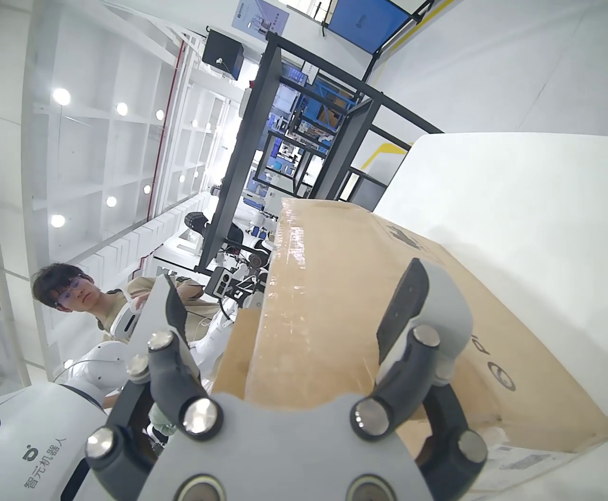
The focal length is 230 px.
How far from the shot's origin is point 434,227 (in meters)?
0.409

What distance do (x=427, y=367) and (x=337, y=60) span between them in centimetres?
399.8

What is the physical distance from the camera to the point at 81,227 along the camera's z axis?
394.5cm

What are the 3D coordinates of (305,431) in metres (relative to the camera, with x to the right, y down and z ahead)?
(0.001, 0.047, 0.057)

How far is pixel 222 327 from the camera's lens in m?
0.645

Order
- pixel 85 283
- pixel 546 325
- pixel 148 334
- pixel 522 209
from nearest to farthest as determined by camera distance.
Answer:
pixel 148 334, pixel 546 325, pixel 522 209, pixel 85 283

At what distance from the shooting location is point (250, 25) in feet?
8.704

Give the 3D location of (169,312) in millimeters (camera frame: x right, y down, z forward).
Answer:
(-50, 25, 87)

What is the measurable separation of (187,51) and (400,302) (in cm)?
601.2

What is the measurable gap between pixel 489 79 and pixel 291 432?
6.357 ft

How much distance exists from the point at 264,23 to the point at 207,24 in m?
0.731

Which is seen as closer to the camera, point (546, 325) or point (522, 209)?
point (546, 325)

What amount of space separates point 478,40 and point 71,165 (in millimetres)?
5238

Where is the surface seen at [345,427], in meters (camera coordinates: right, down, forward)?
(0.012, 0.046, 0.057)

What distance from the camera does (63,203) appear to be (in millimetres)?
3445

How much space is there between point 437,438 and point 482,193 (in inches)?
15.22

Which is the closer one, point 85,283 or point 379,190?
point 85,283

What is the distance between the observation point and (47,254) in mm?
3441

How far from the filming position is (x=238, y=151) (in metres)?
0.735

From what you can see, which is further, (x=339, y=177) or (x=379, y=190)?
(x=379, y=190)

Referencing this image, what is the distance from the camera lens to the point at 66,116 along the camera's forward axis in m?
3.001

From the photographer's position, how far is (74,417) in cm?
35.2

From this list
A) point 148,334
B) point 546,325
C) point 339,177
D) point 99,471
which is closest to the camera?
point 99,471
